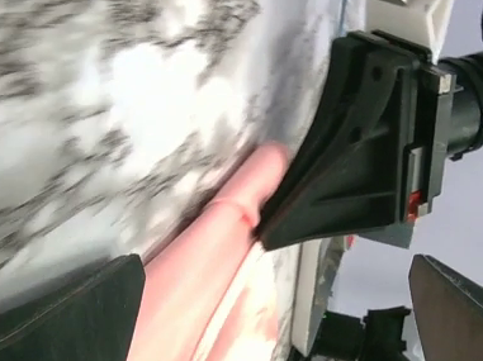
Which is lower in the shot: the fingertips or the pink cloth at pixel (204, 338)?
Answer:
the pink cloth at pixel (204, 338)
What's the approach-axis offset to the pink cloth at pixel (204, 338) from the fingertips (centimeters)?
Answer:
1.3
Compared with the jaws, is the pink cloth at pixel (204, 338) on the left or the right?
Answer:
left
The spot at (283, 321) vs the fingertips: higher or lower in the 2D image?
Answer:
lower
